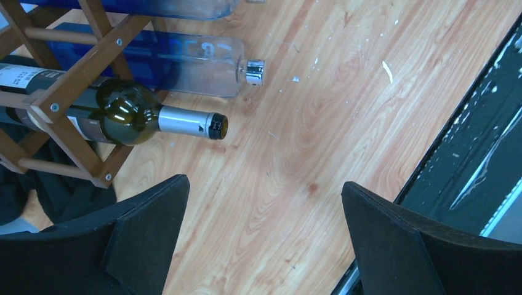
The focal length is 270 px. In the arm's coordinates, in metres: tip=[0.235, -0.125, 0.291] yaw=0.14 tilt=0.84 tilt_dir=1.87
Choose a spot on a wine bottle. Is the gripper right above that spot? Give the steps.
Wine bottle: at (116, 114)
Going straight down, the gripper lands at: (297, 153)
Offset right in the image ≈ -0.172 m
Offset up in the image ≈ 0.046 m
Image right, in the arm's axes = (cos(yaw), sin(yaw)) = (cos(0.14), sin(0.14)) = (0.990, 0.140)
Image up, in the arm's axes = (-sin(yaw), cos(yaw)) = (-0.140, 0.990)
Move = offset right × image right + offset up × image up = -0.172 × (0.990, 0.140) + 0.046 × (-0.140, 0.990) = (-0.177, 0.021) m
Goal = tip + move = (0.235, -0.125) + (-0.177, 0.021) = (0.058, -0.104) m
Length of the move = √((-0.177)² + 0.021²) = 0.178 m
Lined up (within 0.02 m)? 0.178 ≥ 0.02, so no
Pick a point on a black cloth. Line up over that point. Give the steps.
Black cloth: at (71, 198)
Going straight down, the gripper lands at: (297, 153)
Offset right in the image ≈ -0.366 m
Offset up in the image ≈ -0.082 m
Image right, in the arm's axes = (cos(yaw), sin(yaw)) = (cos(0.14), sin(0.14)) = (0.990, 0.140)
Image up, in the arm's axes = (-sin(yaw), cos(yaw)) = (-0.140, 0.990)
Move = offset right × image right + offset up × image up = -0.366 × (0.990, 0.140) + (-0.082) × (-0.140, 0.990) = (-0.351, -0.132) m
Goal = tip + move = (0.235, -0.125) + (-0.351, -0.132) = (-0.116, -0.257) m
Length of the move = √((-0.351)² + (-0.132)²) = 0.375 m
Already lined up (within 0.02 m)? 0.375 ≥ 0.02, so no
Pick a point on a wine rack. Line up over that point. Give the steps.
Wine rack: at (26, 32)
Going straight down, the gripper lands at: (297, 153)
Offset right in the image ≈ -0.300 m
Offset up in the image ≈ 0.140 m
Image right, in the arm's axes = (cos(yaw), sin(yaw)) = (cos(0.14), sin(0.14)) = (0.990, 0.140)
Image up, in the arm's axes = (-sin(yaw), cos(yaw)) = (-0.140, 0.990)
Move = offset right × image right + offset up × image up = -0.300 × (0.990, 0.140) + 0.140 × (-0.140, 0.990) = (-0.317, 0.097) m
Goal = tip + move = (0.235, -0.125) + (-0.317, 0.097) = (-0.082, -0.028) m
Length of the move = √((-0.317)² + 0.097²) = 0.332 m
Already lined up (within 0.02 m)? 0.332 ≥ 0.02, so no
